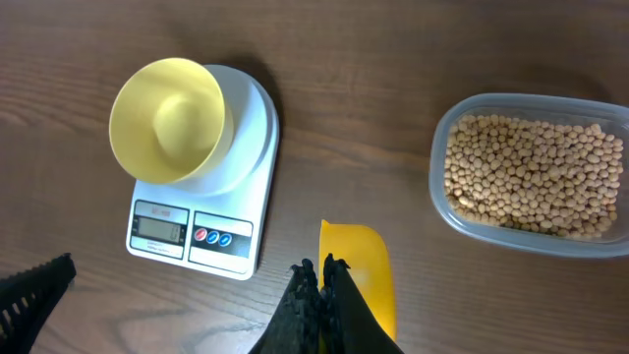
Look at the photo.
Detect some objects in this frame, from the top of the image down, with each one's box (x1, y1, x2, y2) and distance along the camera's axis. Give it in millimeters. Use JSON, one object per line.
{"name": "yellow bowl", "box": [109, 58, 233, 184], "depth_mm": 339}
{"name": "white digital kitchen scale", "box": [126, 65, 279, 280], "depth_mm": 335}
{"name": "clear plastic container", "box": [429, 93, 629, 258], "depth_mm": 243}

